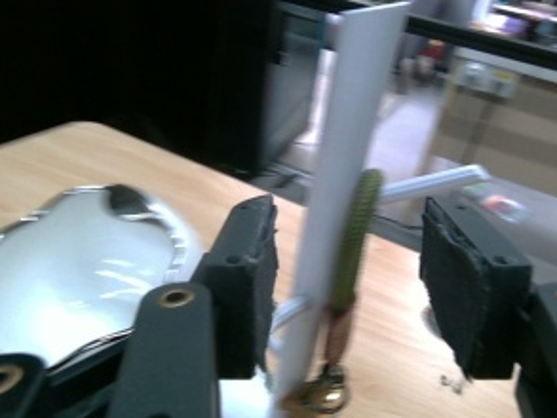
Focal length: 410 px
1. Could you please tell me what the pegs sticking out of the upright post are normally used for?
Hanging things up
2. Estimate how far from the lens the post seen at [346, 122] is. Use cm. Digits only.
14.4
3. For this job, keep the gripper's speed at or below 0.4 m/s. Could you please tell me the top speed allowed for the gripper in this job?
0.4 m/s
4. Estimate depth: the spot at [56, 105]. Use cm. Digits only.
127.7
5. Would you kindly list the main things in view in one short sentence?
There are black gripper fingers, a pale upright post with pegs, a green strap with a metal clasp, a silver tray-like object and a wooden tabletop.
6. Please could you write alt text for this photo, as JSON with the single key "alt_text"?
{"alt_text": "Black gripper fingers on either side of a pale upright post with a green strap beside it, above a wooden tabletop."}
